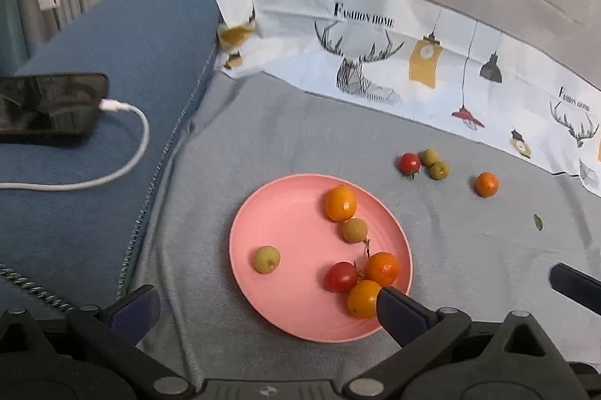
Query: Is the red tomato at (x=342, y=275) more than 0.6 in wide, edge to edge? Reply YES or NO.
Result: YES
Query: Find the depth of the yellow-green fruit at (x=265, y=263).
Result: 323 mm
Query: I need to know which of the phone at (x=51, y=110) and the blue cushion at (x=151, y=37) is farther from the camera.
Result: the blue cushion
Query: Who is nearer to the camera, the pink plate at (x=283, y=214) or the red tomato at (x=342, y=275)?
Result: the red tomato
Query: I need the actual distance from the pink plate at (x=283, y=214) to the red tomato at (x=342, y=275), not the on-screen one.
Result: 99 mm
